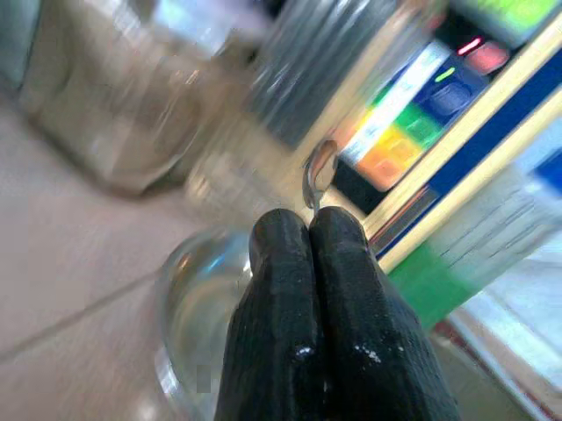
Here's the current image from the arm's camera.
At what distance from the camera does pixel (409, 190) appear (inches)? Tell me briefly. That's 10.8 inches.
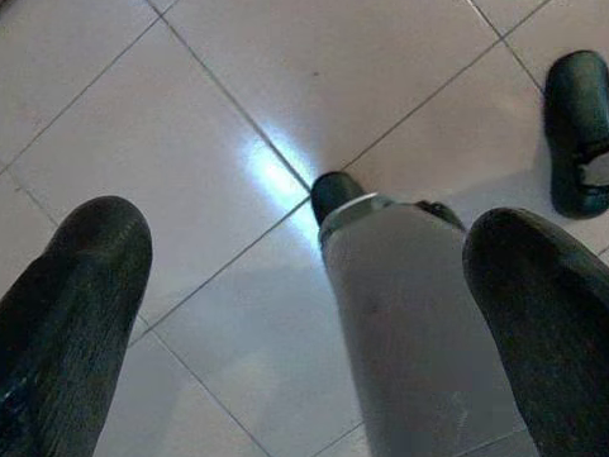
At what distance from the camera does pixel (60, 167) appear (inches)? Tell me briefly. That's 25.1 inches.
